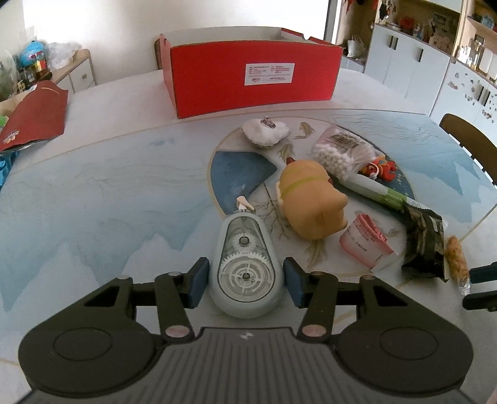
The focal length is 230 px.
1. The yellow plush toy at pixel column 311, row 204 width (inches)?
around 1.7 inches
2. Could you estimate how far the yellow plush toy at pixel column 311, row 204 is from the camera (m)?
around 0.156 meters
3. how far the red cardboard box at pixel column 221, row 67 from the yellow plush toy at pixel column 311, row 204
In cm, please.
around 22.6 centimeters
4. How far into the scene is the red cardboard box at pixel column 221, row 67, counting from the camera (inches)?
around 10.5 inches
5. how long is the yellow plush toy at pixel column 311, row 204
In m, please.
around 0.064 meters
